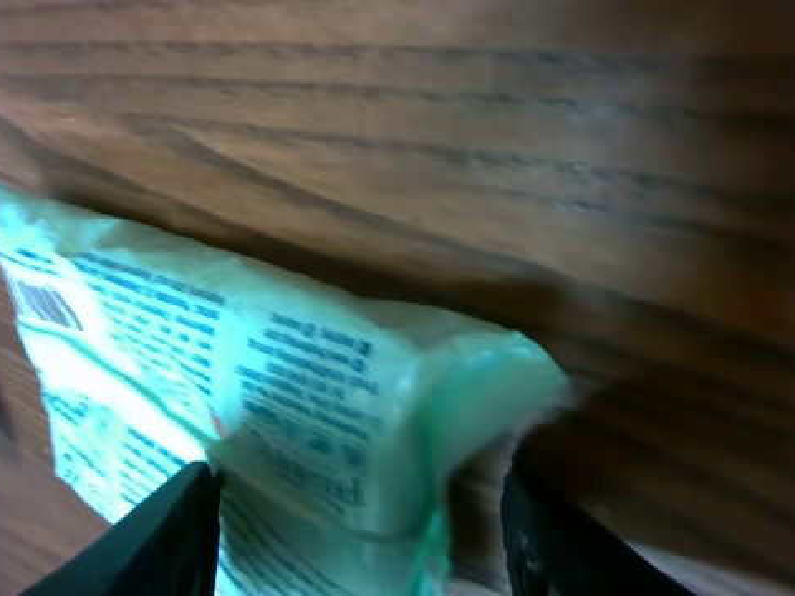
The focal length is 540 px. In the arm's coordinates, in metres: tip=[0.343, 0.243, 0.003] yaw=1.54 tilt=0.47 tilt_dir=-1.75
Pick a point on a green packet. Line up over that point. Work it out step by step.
Green packet: at (211, 358)
Where the gripper would land: (373, 493)
Gap right in the picture ≈ -0.024 m
Gap up in the picture ≈ 0.025 m
Picture right, in the arm's axes = (cos(yaw), sin(yaw)) = (cos(1.54), sin(1.54)) = (0.031, 1.000)
Picture up, in the arm's axes = (-sin(yaw), cos(yaw)) = (-1.000, 0.031)
Move = gap right × picture right + gap up × picture up = -0.024 × (0.031, 1.000) + 0.025 × (-1.000, 0.031) = (-0.026, -0.023) m
Target = tip + move = (0.343, 0.243) + (-0.026, -0.023) = (0.317, 0.220) m
Distance to move = √((-0.026)² + (-0.023)²) = 0.035 m
Already lined up (within 0.02 m)? 0.035 ≥ 0.02, so no
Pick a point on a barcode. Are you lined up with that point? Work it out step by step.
Barcode: at (38, 300)
Where the gripper would land: (373, 493)
Gap right in the picture ≈ -0.076 m
Gap up in the picture ≈ 0.025 m
Picture right, in the arm's axes = (cos(yaw), sin(yaw)) = (cos(1.54), sin(1.54)) = (0.031, 1.000)
Picture up, in the arm's axes = (-sin(yaw), cos(yaw)) = (-1.000, 0.031)
Move = gap right × picture right + gap up × picture up = -0.076 × (0.031, 1.000) + 0.025 × (-1.000, 0.031) = (-0.027, -0.075) m
Target = tip + move = (0.343, 0.243) + (-0.027, -0.075) = (0.316, 0.168) m
Distance to move = √((-0.027)² + (-0.075)²) = 0.080 m
Lined up (within 0.02 m)? 0.080 ≥ 0.02, so no
